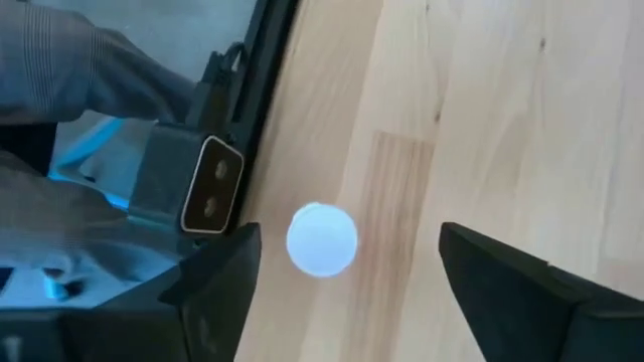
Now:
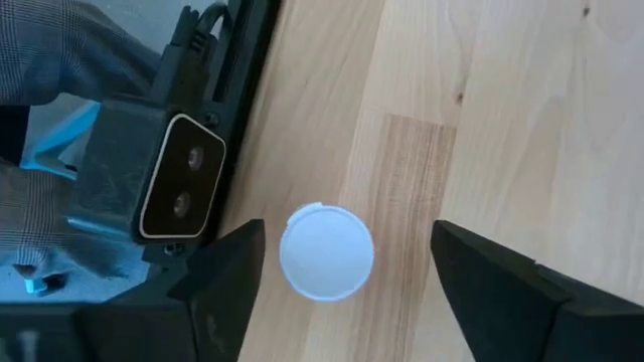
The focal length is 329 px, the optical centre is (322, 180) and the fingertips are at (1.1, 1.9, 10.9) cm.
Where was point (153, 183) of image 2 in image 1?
[191, 189]
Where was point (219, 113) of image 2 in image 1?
[237, 131]
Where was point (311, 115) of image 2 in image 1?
[313, 131]
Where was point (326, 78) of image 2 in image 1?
[326, 102]
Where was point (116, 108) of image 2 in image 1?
[163, 133]
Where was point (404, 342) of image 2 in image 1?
[392, 323]
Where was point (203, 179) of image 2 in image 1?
[226, 186]
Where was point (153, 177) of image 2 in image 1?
[191, 185]
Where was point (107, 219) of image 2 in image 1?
[158, 217]
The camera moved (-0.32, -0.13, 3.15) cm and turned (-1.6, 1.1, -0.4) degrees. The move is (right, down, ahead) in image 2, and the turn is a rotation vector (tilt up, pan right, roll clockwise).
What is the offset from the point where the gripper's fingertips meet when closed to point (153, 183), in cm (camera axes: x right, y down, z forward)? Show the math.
Match in image 1: (191, 189)
Lens distortion: small
Corrected for the turn = (191, 189) rotated by (1.6, -1.1, 0.4) degrees = (184, 179)
Parallax in x = 184 − 153 = 31 px
Pixels from centre = 184 − 322 = -138 px
Depth = (focal length × move right − pixels from centre × move ahead) ÷ parallax = (329 × (-0.32) − (-138) × 3.15) ÷ 31 = (-105.28 − (-434.7)) ÷ 31 = 329.42 ÷ 31 = 10.6 cm
Right of the camera = (x − centre x) × depth ÷ focal length = (153 − 322) × 10.6 ÷ 329 = -5.4 cm
Down from the camera = (y − centre y) × depth ÷ focal length = (183 − 180) × 10.6 ÷ 329 = 0.1 cm
Offset = (right, down, depth) − fingertips = (-5.4, 0.1, 10.6) − (1.1, 1.9, 10.9) = (-6.5, -1.8, -0.3) cm
If I closed now, would that point be between the fingertips? no
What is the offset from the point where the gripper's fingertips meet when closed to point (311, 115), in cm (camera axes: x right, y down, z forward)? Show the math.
Match in image 1: (313, 131)
Lens distortion: small
Corrected for the turn = (313, 131) rotated by (1.6, -1.1, 0.4) degrees = (307, 121)
Parallax in y = 121 − 115 = 6 px, too small to triangulate
Estimated depth ≈ 16.2 cm
Right of the camera = (x − centre x) × depth ÷ focal length = (311 − 322) × 16.2 ÷ 329 = -0.5 cm
Down from the camera = (y − centre y) × depth ÷ focal length = (115 − 180) × 16.2 ÷ 329 = -3.2 cm
Offset = (right, down, depth) − fingertips = (-0.5, -3.2, 16.2) − (1.1, 1.9, 10.9) = (-1.6, -5.1, 5.3) cm
If I closed now, would that point be between the fingertips? no
